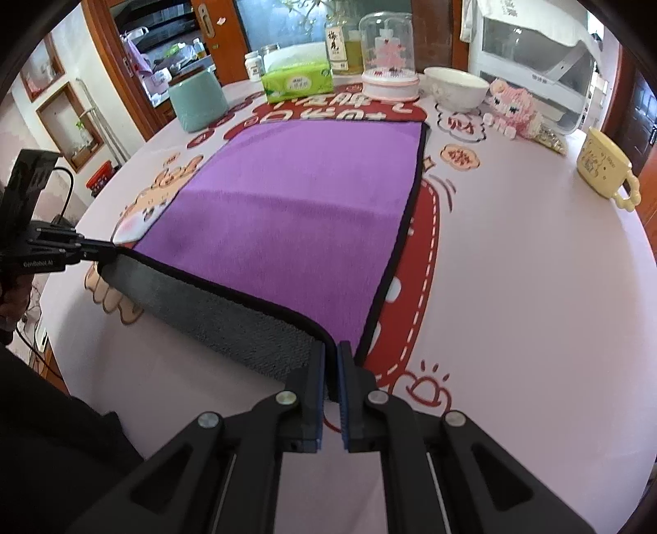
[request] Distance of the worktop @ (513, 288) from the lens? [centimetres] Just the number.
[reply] 16.2
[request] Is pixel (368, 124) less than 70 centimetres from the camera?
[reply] yep
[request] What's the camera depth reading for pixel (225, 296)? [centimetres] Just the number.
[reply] 15.6
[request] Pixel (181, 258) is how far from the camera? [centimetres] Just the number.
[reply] 22.0
